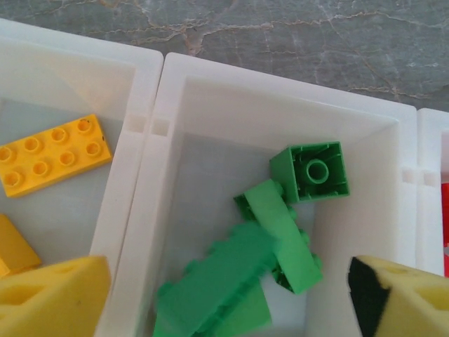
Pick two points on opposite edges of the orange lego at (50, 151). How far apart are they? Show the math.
Physical span ~ 3.2 cm
Opposite edges: (42, 131), (61, 180)
Apparent span = sqrt((61 - 42)**2 + (180 - 131)**2) = 53 px
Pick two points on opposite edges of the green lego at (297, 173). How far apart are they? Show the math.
Physical span ~ 4.6 cm
Opposite edges: (271, 176), (344, 168)
Apparent span = sqrt((344 - 271)**2 + (176 - 168)**2) = 73 px
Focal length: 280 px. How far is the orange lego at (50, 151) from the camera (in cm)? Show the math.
Depth = focal length * physical span / apparent span = 280 * 3.2 / 53 = 16.9 cm
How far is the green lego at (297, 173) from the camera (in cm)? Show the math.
Depth = focal length * physical span / apparent span = 280 * 4.6 / 73 = 17.6 cm
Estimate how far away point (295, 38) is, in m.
0.222
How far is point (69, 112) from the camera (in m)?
0.182
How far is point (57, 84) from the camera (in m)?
0.141
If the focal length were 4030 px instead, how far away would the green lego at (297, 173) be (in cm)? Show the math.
Depth = focal length * physical span / apparent span = 4030 * 4.6 / 73 = 253.9 cm
